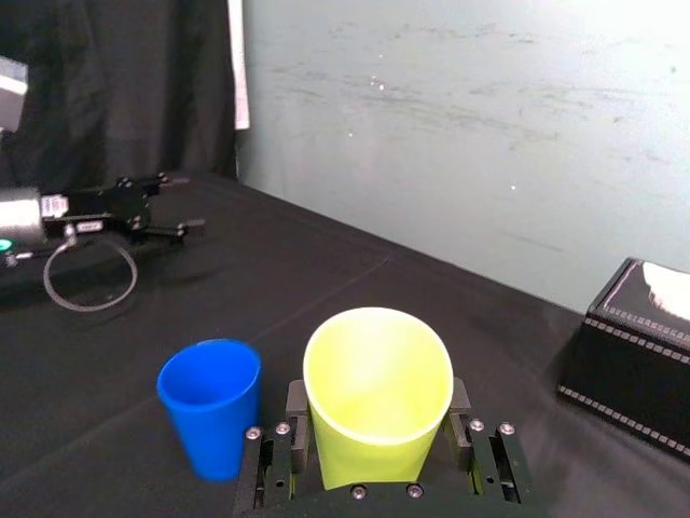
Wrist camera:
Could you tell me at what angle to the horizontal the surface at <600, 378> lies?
89 degrees
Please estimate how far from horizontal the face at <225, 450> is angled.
83 degrees
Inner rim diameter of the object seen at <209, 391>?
6.0 cm
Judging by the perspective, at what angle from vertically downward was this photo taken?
62 degrees
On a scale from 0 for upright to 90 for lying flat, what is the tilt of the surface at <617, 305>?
90 degrees
